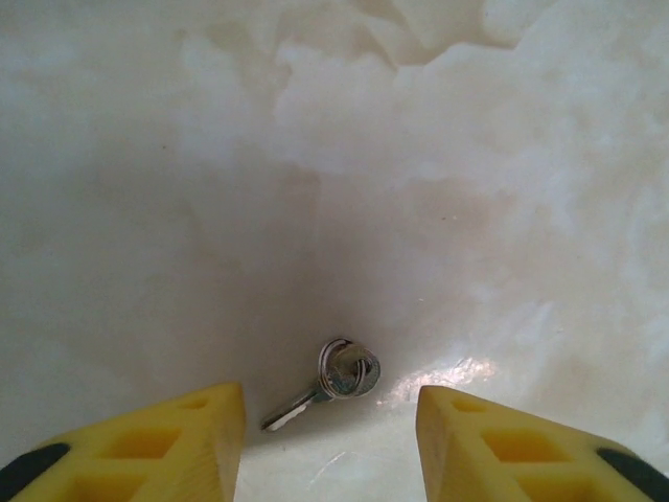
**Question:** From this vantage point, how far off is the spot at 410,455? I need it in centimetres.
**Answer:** 11.6 centimetres

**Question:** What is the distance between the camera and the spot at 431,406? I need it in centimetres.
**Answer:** 8.4 centimetres

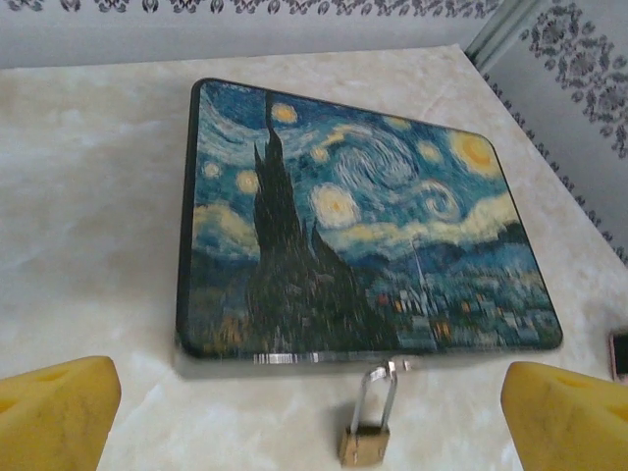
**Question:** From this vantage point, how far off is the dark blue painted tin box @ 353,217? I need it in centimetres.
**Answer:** 23.7 centimetres

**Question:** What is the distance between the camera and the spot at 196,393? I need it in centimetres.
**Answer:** 24.2 centimetres

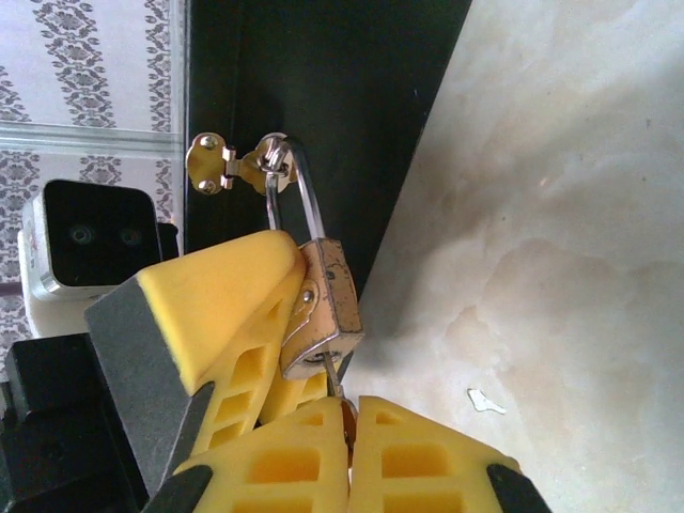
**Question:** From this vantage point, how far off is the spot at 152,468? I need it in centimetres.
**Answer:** 9.8 centimetres

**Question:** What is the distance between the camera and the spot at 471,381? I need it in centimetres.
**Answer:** 14.0 centimetres

